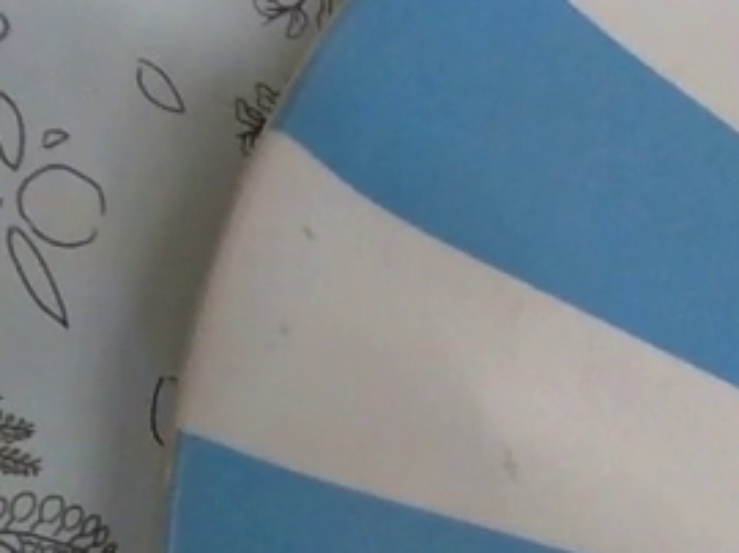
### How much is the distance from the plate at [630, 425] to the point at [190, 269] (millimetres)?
61 mm

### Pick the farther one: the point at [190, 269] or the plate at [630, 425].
the plate at [630, 425]

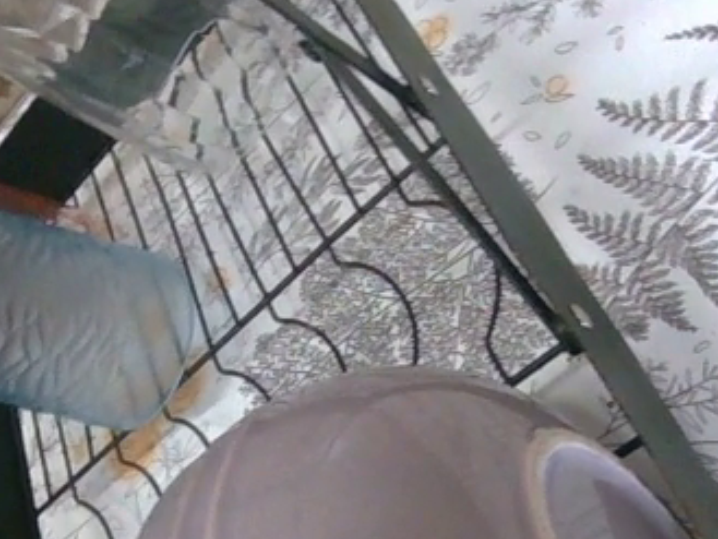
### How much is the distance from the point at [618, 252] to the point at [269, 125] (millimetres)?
185 mm

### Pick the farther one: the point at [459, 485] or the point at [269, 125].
the point at [269, 125]

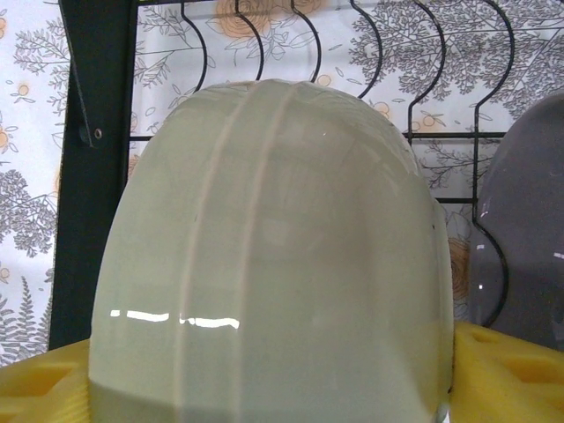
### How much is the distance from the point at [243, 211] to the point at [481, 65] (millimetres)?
216 mm

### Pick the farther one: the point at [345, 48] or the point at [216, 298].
the point at [345, 48]

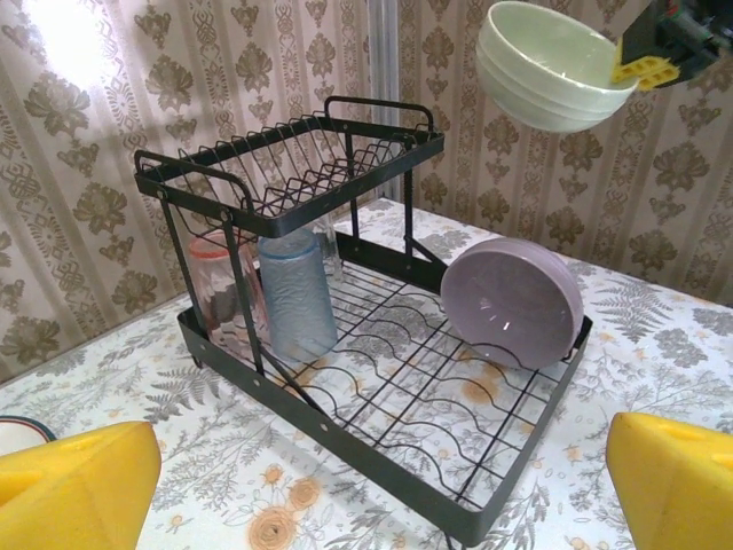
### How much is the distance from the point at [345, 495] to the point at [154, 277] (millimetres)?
463 mm

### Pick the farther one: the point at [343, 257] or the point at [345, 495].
the point at [343, 257]

